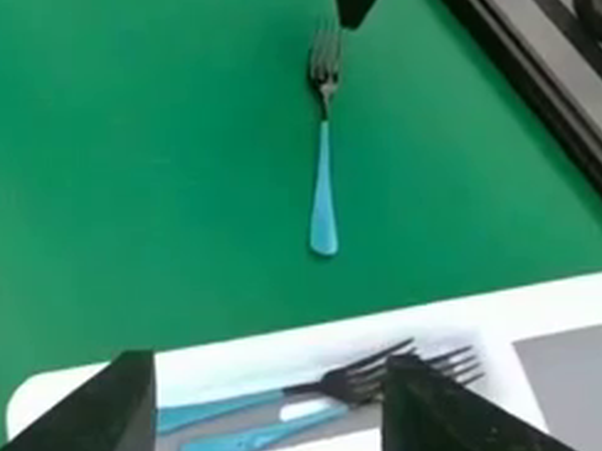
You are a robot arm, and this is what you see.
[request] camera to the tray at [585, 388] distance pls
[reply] 494 mm.
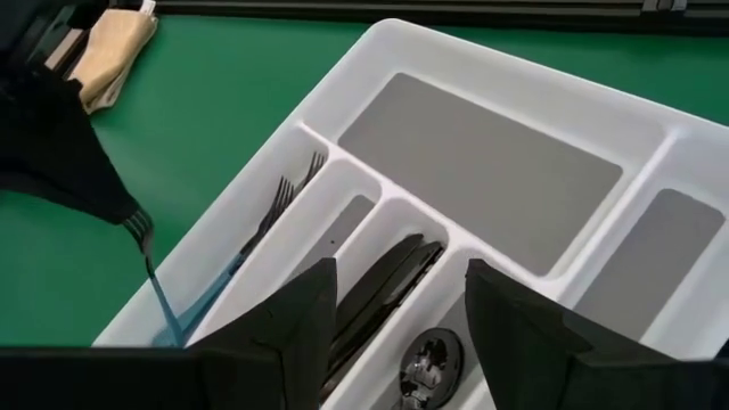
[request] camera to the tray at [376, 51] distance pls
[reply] 332 mm.
